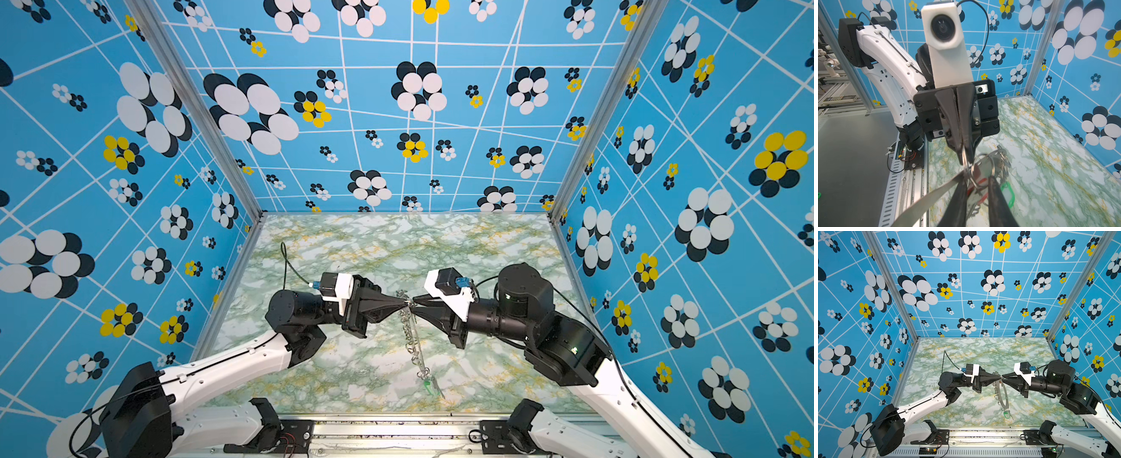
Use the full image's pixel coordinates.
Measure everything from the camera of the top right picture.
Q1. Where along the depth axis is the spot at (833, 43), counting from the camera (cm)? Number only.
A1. 53

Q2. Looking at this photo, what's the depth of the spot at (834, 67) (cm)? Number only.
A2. 93

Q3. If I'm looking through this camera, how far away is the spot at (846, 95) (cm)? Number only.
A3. 81

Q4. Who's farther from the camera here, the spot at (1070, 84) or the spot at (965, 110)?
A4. spot at (1070, 84)

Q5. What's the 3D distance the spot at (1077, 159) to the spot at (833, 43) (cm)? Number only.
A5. 111

